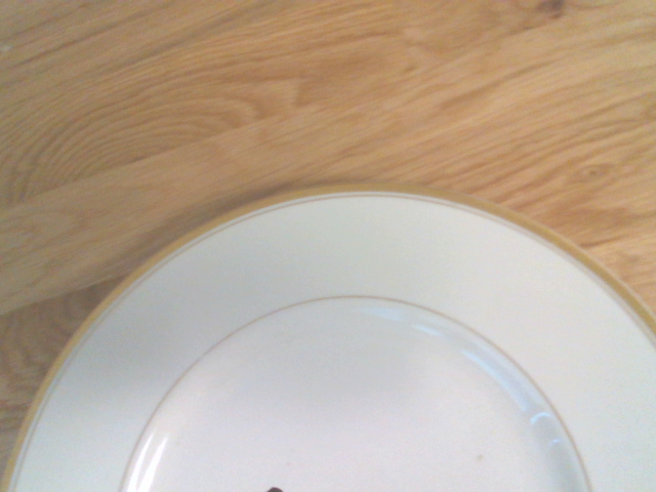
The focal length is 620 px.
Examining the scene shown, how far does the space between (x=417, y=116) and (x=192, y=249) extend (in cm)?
10.8

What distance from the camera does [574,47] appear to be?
0.850 ft

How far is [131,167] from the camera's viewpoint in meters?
0.276

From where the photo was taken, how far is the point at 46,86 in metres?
0.293

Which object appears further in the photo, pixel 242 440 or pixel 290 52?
pixel 290 52

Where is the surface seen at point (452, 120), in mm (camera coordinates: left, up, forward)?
(-51, 50, 259)

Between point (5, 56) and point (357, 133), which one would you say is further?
point (5, 56)

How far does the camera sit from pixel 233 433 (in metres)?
0.233

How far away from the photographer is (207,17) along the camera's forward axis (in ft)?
0.949

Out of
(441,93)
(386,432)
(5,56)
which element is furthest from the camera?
(5,56)

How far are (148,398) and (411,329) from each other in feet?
0.331

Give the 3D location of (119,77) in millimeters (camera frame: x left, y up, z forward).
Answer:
(97, 75, 288)

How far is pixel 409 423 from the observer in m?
0.228

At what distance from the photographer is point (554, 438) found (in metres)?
0.216

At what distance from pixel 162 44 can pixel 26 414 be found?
0.562 feet

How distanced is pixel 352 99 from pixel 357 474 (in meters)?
0.151

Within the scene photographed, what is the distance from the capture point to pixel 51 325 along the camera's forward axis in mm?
263

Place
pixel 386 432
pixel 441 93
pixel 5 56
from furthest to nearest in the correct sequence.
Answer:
pixel 5 56 → pixel 441 93 → pixel 386 432

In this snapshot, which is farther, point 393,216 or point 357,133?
point 357,133

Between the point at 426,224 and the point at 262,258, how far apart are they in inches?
2.47

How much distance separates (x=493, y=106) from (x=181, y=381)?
0.166 metres

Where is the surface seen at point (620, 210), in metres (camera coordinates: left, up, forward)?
(-0.111, 0.011, 0.240)

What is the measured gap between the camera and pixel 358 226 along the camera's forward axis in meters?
0.232
